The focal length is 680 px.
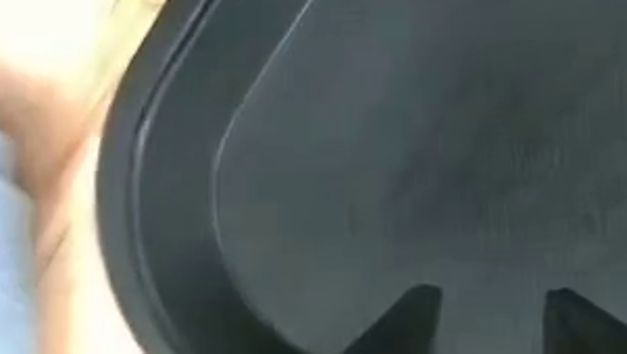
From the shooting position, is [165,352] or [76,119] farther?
[76,119]

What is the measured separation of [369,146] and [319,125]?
0.014 m

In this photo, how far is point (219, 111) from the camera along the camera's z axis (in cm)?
18.2

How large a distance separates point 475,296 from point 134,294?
0.279 ft

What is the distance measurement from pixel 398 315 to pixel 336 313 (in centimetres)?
9.3

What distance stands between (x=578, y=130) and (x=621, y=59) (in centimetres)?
2.1

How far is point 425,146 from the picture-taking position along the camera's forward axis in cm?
17.4

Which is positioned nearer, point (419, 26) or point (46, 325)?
point (419, 26)

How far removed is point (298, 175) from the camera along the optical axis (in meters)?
0.182

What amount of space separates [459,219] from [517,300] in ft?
0.089

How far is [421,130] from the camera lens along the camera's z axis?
174 mm

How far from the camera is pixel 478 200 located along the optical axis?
17.3cm

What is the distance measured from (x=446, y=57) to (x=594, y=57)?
37 mm

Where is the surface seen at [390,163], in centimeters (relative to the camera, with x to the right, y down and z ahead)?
(2.0, -0.3, 17.7)

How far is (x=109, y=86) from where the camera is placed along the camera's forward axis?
0.194m

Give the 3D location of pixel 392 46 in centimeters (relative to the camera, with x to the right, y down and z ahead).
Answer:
(2.0, -3.3, 17.3)

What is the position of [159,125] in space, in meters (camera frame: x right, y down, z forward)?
(-0.035, -0.012, 0.170)

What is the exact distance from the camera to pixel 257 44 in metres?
0.178

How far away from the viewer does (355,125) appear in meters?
0.178

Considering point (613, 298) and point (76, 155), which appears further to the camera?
point (76, 155)

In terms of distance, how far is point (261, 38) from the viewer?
0.178 metres
